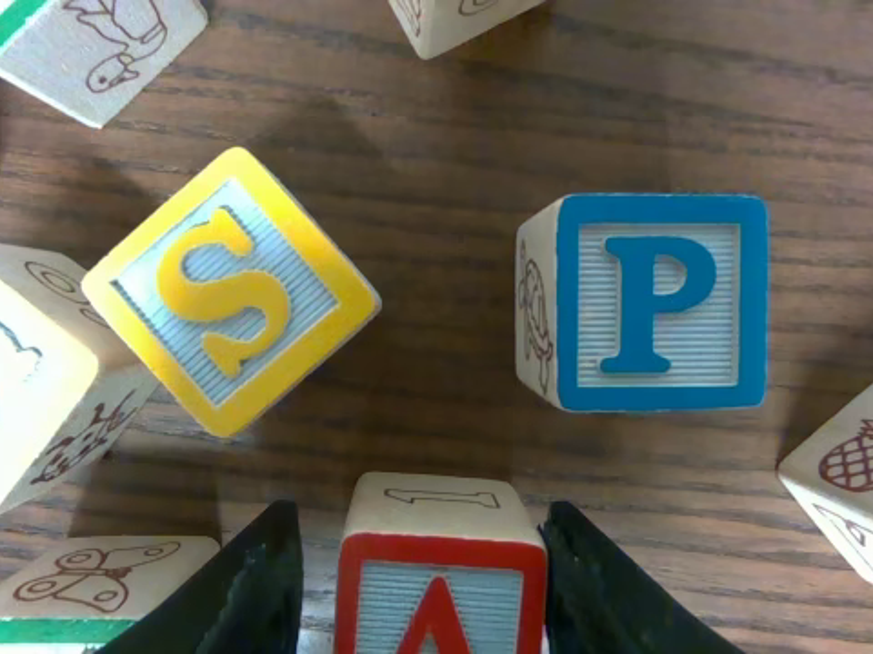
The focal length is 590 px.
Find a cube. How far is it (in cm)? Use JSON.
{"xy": [441, 562], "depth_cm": 8.0}
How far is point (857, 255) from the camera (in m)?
0.112
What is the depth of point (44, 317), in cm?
8.0
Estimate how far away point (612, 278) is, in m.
0.080
